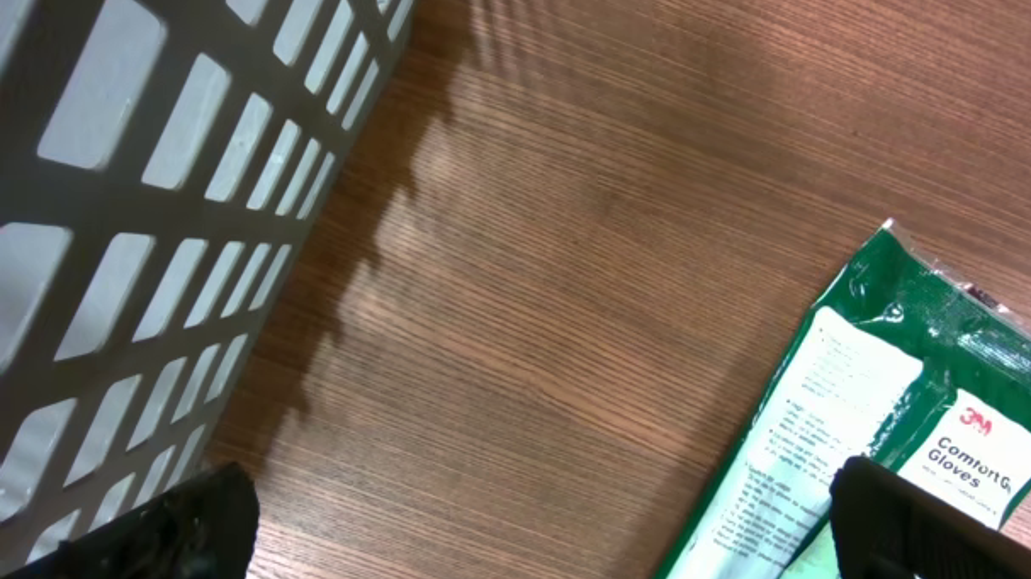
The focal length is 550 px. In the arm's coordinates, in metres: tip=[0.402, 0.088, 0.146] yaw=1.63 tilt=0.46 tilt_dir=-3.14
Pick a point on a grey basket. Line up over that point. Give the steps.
Grey basket: pixel (187, 97)
Spot straight below the gripper: (533, 372)
Offset right in the image: about -0.066 m
Offset up in the image: about 0.071 m
Image right, in the arm's axes = (cos(yaw), sin(yaw)) = (cos(1.63), sin(1.63)) = (-0.059, 0.998)
Image up, in the arm's axes = (-sin(yaw), cos(yaw)) = (-0.998, -0.059)
Move = offset right * image right + offset up * image up = -0.066 * (-0.059, 0.998) + 0.071 * (-0.998, -0.059) = (-0.067, -0.070) m
New position = tip + move = (0.402, 0.088) + (-0.067, -0.070) = (0.335, 0.018) m
Length of the move = sqrt((-0.067)^2 + (-0.070)^2) = 0.097 m
Already lined up (within 0.02 m)? 0.097 >= 0.02, so no
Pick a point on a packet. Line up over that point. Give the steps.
Packet: pixel (919, 382)
Spot straight below the gripper: (533, 372)
Offset right in the image: about 0.172 m
Offset up in the image: about -0.002 m
Image right, in the arm's axes = (cos(yaw), sin(yaw)) = (cos(1.63), sin(1.63)) = (-0.059, 0.998)
Image up, in the arm's axes = (-sin(yaw), cos(yaw)) = (-0.998, -0.059)
Move = offset right * image right + offset up * image up = 0.172 * (-0.059, 0.998) + (-0.002) * (-0.998, -0.059) = (-0.008, 0.172) m
New position = tip + move = (0.402, 0.088) + (-0.008, 0.172) = (0.394, 0.260) m
Length of the move = sqrt((-0.008)^2 + 0.172^2) = 0.172 m
Already lined up (within 0.02 m)? 0.172 >= 0.02, so no
